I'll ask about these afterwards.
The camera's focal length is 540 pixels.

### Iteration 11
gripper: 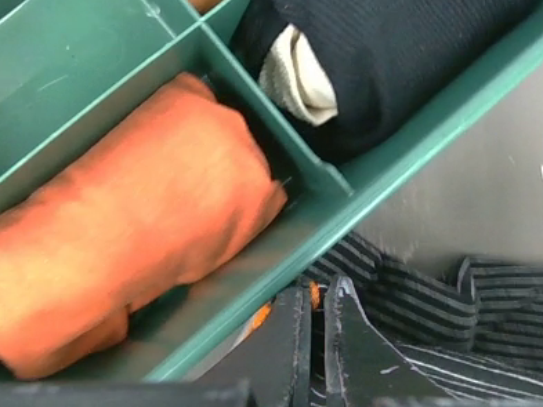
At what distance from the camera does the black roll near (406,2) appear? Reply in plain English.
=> I'd say 15.1 cm.

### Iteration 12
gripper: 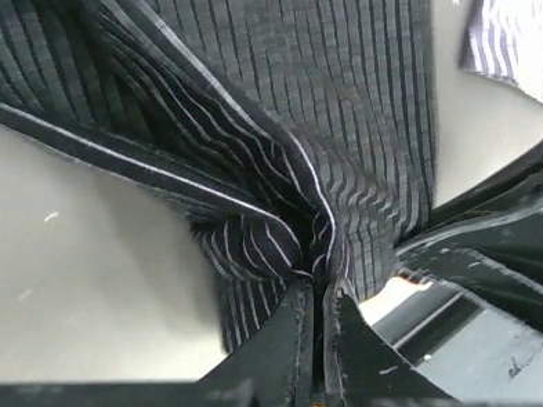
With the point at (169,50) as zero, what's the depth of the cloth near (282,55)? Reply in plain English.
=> About 2.6 cm further away.
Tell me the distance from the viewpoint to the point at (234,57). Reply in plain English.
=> Maybe 16.7 cm.

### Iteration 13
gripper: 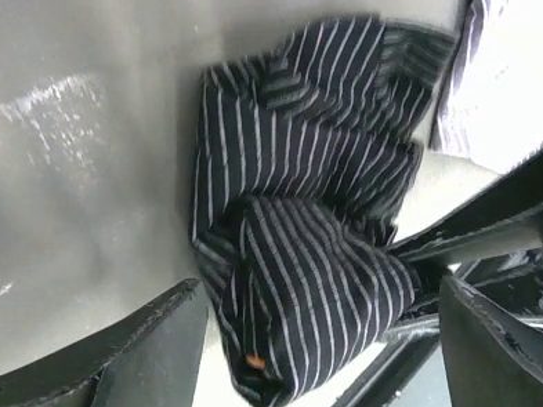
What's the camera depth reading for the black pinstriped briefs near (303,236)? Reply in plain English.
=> I'd say 16.7 cm.
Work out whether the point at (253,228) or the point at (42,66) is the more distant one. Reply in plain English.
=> The point at (253,228) is deeper.
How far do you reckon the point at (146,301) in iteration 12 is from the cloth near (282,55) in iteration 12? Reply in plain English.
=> Just about 9.0 cm.
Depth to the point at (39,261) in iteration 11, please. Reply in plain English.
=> It's 14.7 cm away.
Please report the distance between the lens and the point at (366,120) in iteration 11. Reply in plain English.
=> 15.8 cm.
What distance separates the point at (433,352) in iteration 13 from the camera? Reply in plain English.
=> Maybe 33.2 cm.
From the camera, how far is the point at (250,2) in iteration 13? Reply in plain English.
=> The depth is 17.7 cm.
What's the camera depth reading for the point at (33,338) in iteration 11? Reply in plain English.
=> Approximately 14.7 cm.
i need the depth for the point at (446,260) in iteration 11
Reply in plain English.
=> It's about 22.2 cm away.
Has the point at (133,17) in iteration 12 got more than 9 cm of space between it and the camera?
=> Yes.
